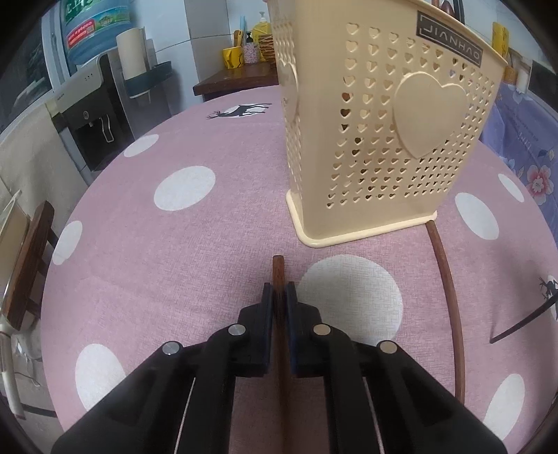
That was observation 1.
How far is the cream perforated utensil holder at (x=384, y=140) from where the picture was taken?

About 86 mm

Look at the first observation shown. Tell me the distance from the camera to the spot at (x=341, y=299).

About 125 mm

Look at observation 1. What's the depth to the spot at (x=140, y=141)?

About 299 mm

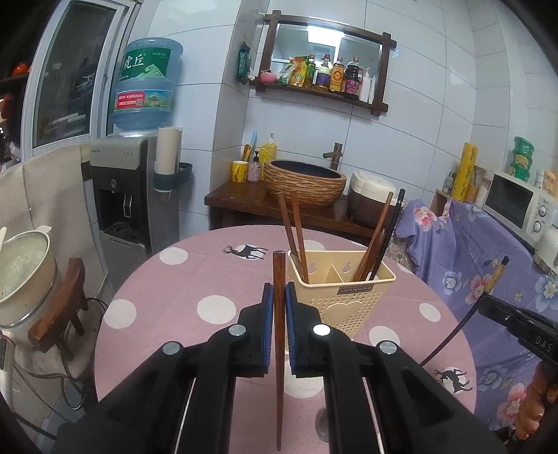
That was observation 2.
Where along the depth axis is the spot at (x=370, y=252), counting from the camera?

About 302 mm

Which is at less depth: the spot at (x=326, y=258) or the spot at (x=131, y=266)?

The spot at (x=326, y=258)

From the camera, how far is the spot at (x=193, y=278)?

About 414 mm

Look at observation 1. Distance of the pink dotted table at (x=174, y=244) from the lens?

About 158 mm

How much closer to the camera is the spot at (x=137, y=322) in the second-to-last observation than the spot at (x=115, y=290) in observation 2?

774 mm

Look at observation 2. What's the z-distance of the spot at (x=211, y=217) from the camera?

About 962 mm

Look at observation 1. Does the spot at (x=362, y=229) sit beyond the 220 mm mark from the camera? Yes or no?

No

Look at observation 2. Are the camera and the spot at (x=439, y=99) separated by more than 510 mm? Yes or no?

Yes

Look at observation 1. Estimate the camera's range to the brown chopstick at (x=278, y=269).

About 139 mm

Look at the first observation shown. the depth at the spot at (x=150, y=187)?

About 209 mm

